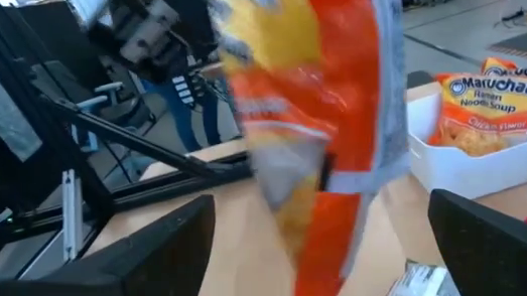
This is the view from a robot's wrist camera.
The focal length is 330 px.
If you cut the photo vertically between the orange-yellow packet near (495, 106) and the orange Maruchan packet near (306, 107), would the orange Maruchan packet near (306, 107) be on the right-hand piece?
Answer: no
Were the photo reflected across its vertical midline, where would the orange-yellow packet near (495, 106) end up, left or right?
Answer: left
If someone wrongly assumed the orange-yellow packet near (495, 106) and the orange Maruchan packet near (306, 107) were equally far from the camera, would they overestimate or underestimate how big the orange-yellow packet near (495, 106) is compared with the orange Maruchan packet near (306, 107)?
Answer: underestimate
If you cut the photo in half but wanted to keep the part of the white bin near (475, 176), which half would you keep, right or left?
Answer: right
